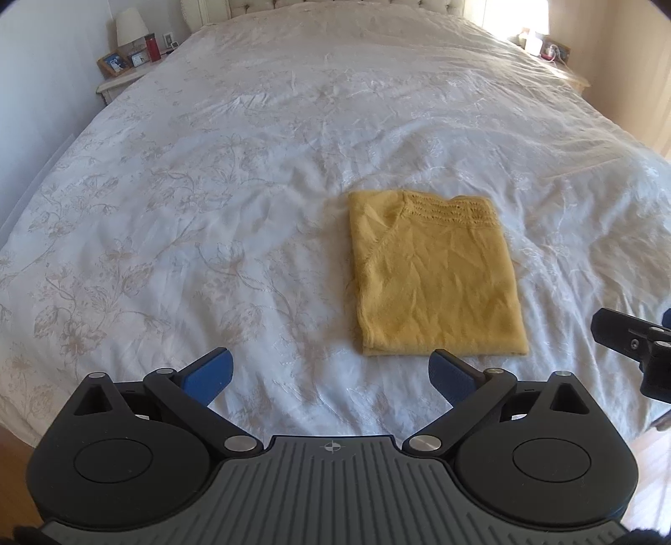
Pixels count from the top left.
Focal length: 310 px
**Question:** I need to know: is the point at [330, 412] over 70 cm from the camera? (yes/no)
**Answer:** no

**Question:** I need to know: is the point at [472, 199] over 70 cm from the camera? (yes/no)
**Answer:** no

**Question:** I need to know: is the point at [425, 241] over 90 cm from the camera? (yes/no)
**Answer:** no

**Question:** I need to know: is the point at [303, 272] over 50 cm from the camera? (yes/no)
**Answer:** no

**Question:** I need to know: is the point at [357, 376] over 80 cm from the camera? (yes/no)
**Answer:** no

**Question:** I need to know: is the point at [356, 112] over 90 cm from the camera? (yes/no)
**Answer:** no

